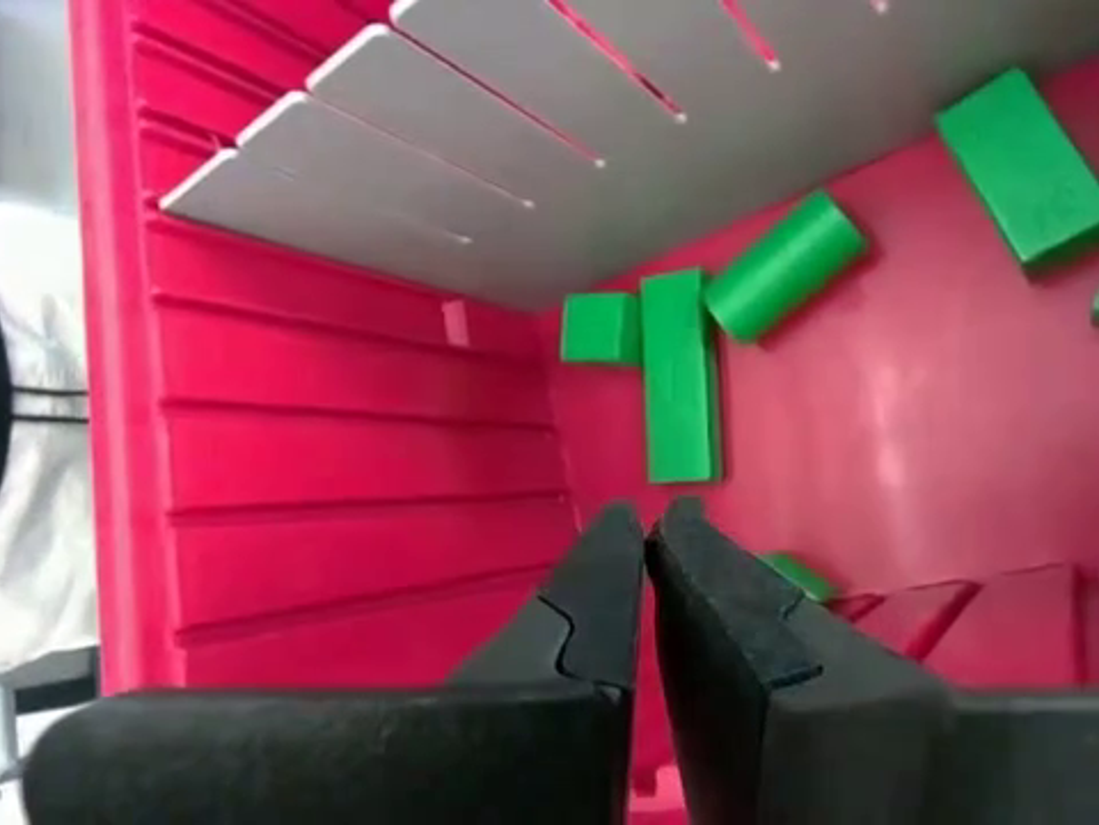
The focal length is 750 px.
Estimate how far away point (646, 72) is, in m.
0.216
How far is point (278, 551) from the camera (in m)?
0.228
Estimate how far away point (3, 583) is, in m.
0.622
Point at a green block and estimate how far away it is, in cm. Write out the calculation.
Pixel: (1006, 138)
Edge pixels: (978, 92), (1078, 253)
Apparent size = sqrt((1078 - 978)**2 + (253 - 92)**2) = 190 px
Real size ~ 6.3 cm
Depth = focal length * real size / apparent size = 750 * 6.3 / 190 = 24.9 cm
